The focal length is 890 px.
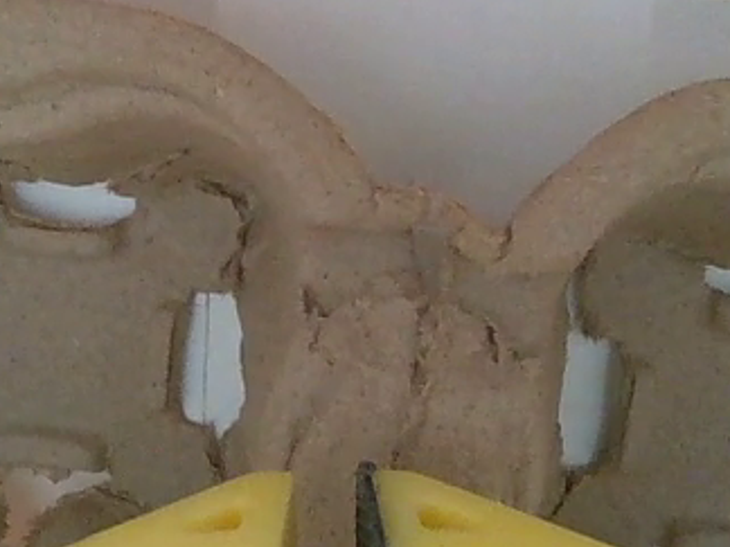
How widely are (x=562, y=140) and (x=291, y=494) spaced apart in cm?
7.8

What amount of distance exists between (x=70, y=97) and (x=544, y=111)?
0.259 feet

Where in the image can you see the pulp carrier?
(57, 273)

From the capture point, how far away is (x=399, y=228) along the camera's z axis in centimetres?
8.9

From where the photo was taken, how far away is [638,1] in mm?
135

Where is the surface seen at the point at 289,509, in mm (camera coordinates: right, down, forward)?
(-7, 22, 84)

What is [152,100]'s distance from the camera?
8.5 cm

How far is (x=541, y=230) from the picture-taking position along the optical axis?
0.09m

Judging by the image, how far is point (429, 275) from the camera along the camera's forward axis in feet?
0.30

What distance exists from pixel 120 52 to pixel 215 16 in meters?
0.06

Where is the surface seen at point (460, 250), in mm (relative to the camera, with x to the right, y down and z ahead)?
(9, -2, 89)

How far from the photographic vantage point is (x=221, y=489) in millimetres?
86

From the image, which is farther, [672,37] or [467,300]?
[672,37]

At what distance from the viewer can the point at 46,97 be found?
0.281 ft

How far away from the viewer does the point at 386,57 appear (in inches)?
5.43

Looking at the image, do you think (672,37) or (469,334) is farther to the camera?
(672,37)
